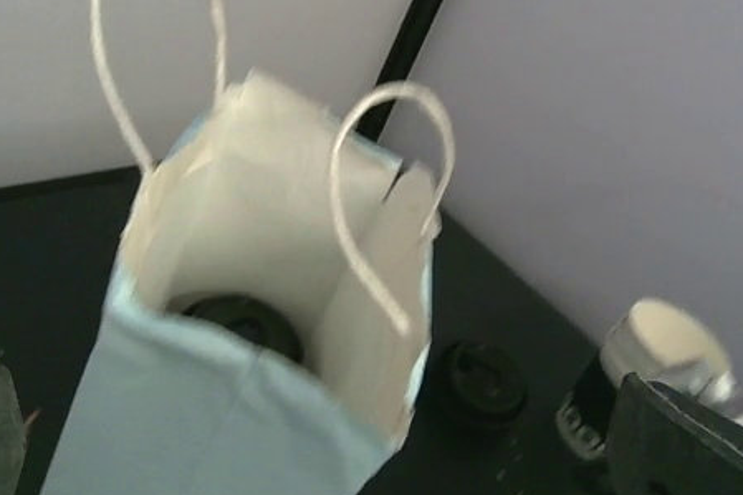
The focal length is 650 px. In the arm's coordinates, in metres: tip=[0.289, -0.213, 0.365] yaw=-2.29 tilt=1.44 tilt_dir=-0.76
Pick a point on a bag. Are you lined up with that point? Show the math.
Bag: at (209, 457)
Going straight down, the gripper lands: below the image
Error right in the image ≈ 0.005 m
Error up in the image ≈ 0.090 m
Image right, in the arm's axes = (cos(yaw), sin(yaw)) = (cos(-2.29), sin(-2.29)) = (-0.659, -0.752)
Image up, in the arm's axes = (-sin(yaw), cos(yaw)) = (0.752, -0.659)
Move = error right * image right + error up * image up = 0.005 * (-0.659, -0.752) + 0.090 * (0.752, -0.659) = (0.064, -0.063) m
New position = tip + move = (0.289, -0.213) + (0.064, -0.063) = (0.353, -0.276) m
Distance to move = sqrt(0.064^2 + (-0.063)^2) = 0.090 m
Lined up (within 0.02 m)? 0.090 >= 0.02, so no
